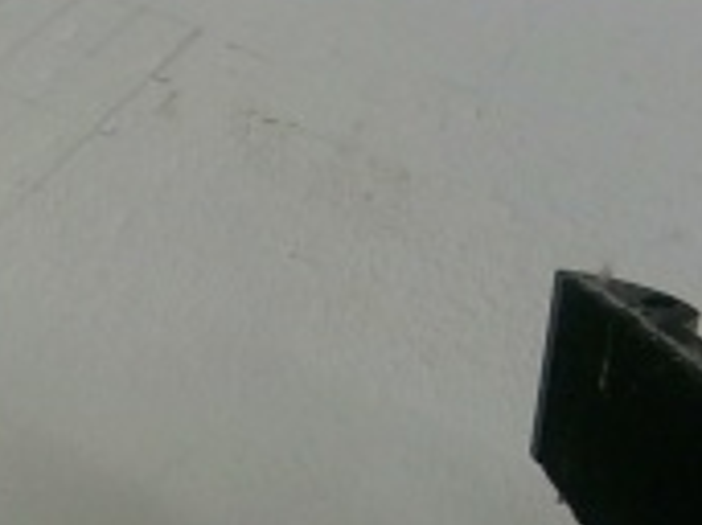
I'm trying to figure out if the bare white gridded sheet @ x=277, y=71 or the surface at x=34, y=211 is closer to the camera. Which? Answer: surface at x=34, y=211
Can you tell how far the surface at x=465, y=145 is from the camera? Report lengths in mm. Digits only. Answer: 218
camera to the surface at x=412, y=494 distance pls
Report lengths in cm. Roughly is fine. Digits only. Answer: 16
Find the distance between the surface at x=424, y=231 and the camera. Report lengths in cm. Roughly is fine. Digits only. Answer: 20
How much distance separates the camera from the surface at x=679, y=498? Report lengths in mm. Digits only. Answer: 87
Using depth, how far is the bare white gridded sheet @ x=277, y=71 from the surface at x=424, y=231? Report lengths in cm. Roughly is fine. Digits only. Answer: 6
